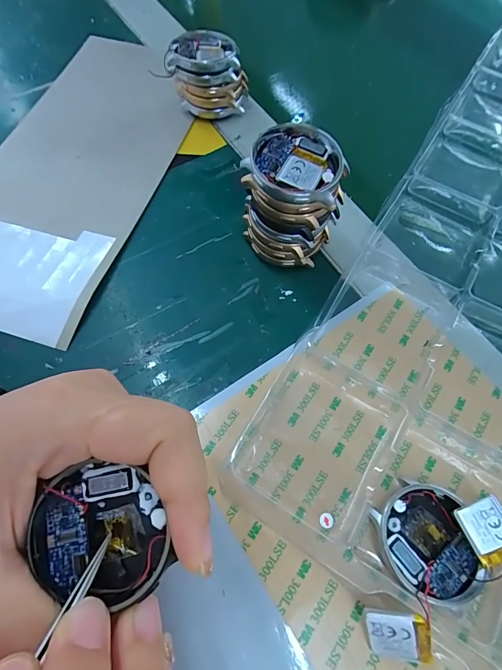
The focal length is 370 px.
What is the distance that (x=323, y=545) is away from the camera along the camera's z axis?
0.166 metres

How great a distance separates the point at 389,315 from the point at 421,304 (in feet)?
0.070

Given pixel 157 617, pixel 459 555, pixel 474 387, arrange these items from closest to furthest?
pixel 157 617
pixel 459 555
pixel 474 387

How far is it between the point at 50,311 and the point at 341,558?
0.200 meters

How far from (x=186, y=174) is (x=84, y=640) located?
0.256m

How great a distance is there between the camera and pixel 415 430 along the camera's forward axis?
18.5 cm

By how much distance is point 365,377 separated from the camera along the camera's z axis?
0.647ft

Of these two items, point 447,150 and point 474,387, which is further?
point 447,150

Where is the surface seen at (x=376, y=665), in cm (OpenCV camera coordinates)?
(5.0, 13.2, 14.9)

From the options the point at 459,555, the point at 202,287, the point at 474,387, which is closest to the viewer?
the point at 459,555

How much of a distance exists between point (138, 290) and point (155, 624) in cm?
16.7

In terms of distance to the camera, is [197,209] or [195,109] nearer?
[197,209]

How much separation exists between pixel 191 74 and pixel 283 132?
114mm

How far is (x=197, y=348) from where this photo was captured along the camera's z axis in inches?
8.25

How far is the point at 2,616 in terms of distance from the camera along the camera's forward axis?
0.326ft

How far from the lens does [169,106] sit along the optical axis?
0.284m

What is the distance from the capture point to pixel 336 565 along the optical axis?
0.163m

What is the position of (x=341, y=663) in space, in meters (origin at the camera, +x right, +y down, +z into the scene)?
(0.036, 0.131, 0.149)

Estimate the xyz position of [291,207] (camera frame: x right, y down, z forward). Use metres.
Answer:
(0.019, -0.062, 0.180)

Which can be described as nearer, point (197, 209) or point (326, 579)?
point (326, 579)

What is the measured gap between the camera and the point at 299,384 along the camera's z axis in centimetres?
19.6

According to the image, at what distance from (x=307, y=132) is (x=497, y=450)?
0.183m

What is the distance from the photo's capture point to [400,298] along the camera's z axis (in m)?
0.217
